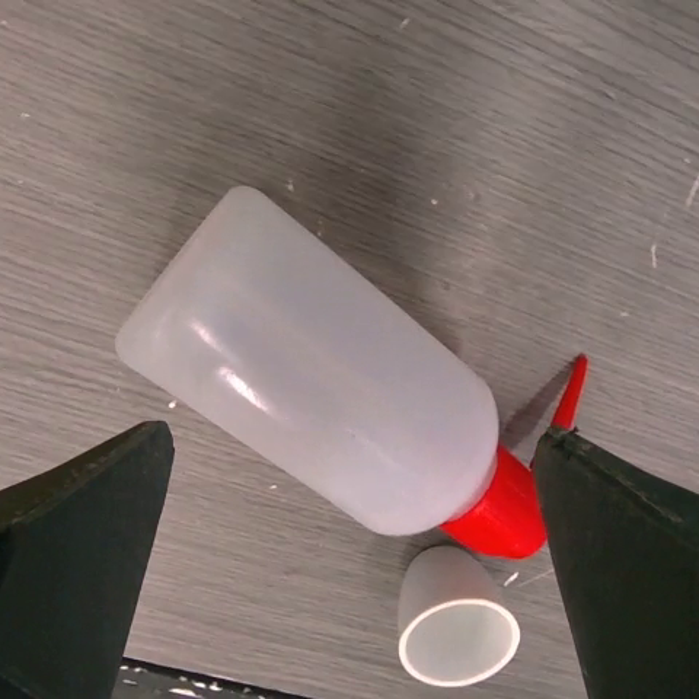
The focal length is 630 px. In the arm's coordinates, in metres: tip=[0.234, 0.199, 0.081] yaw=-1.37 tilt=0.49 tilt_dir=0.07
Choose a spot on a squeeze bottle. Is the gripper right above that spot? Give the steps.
Squeeze bottle: at (270, 338)
Going straight down, the gripper lands at: (343, 408)
Offset right in the picture ≈ -0.017 m
Offset up in the picture ≈ 0.021 m
Picture right, in the arm's axes = (cos(yaw), sin(yaw)) = (cos(-1.37), sin(-1.37)) = (0.199, -0.980)
Picture up, in the arm's axes = (-sin(yaw), cos(yaw)) = (0.980, 0.199)
Move = offset right · picture right + offset up · picture up = -0.017 · (0.199, -0.980) + 0.021 · (0.980, 0.199) = (0.017, 0.021) m
Goal = tip + move = (0.234, 0.199) + (0.017, 0.021) = (0.251, 0.220) m
Distance to move = √(0.017² + 0.021²) = 0.027 m
Lined up (within 0.02 m)? 0.027 ≥ 0.02, so no
